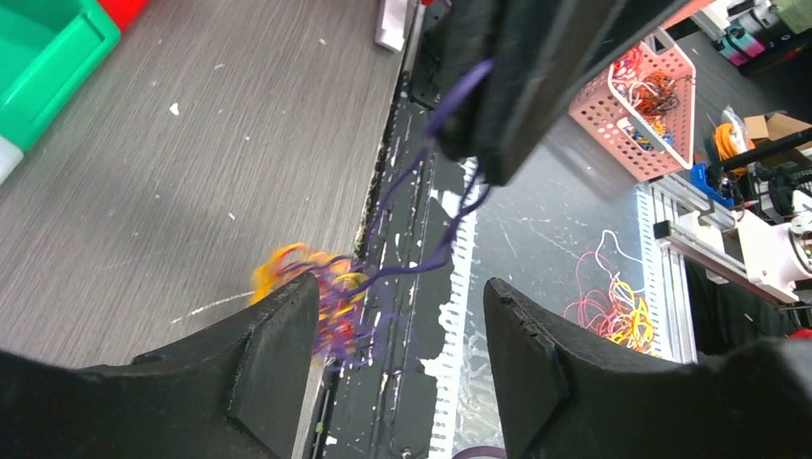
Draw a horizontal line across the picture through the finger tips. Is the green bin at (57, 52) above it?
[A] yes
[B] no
A
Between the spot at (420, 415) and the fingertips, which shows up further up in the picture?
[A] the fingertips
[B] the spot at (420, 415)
A
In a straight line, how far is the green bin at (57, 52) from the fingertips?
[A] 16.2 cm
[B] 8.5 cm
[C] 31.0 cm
C
